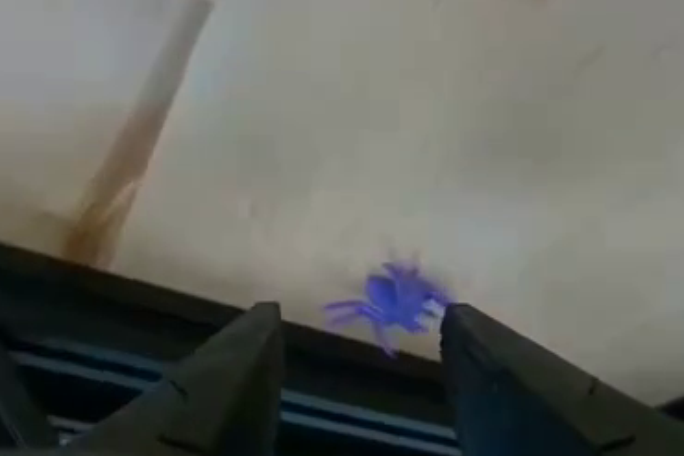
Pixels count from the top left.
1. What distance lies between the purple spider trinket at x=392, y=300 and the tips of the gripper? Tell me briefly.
4.5 cm.
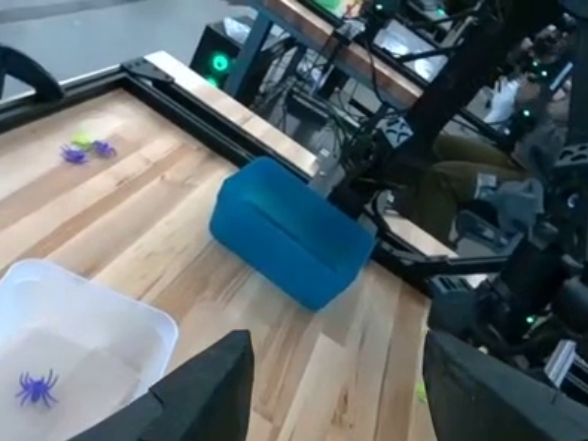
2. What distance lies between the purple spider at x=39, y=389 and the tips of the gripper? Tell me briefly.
32.4 cm.
